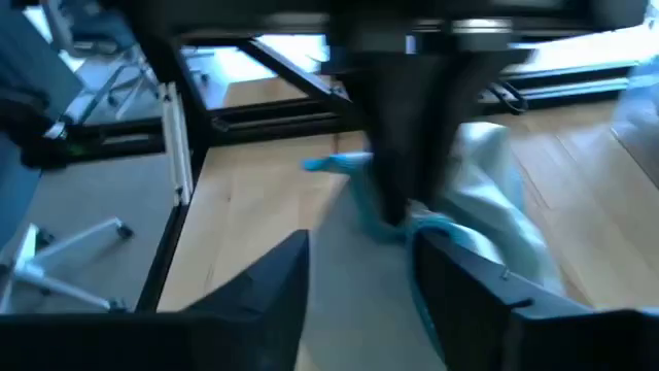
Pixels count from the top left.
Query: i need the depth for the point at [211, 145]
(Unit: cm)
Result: About 49.4 centimetres
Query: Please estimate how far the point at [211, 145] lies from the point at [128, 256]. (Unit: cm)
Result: About 116.4 centimetres
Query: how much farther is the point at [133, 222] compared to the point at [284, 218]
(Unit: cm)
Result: About 111.2 centimetres
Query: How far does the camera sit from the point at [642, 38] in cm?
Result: About 55.1 centimetres
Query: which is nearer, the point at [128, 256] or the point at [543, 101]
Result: The point at [543, 101]
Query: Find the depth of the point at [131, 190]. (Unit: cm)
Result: About 165.4 centimetres
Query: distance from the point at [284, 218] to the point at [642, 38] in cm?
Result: About 65.6 centimetres
